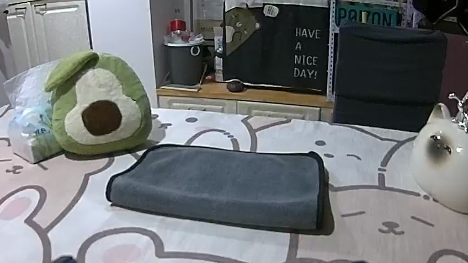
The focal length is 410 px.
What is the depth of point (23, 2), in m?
2.451
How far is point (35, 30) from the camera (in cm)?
252.9
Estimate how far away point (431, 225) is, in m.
0.508
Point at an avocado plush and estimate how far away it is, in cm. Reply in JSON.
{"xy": [99, 98], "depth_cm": 68.3}
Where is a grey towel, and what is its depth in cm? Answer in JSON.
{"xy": [262, 190], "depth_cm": 57.6}
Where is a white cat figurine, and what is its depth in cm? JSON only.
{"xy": [458, 168], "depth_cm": 50.6}
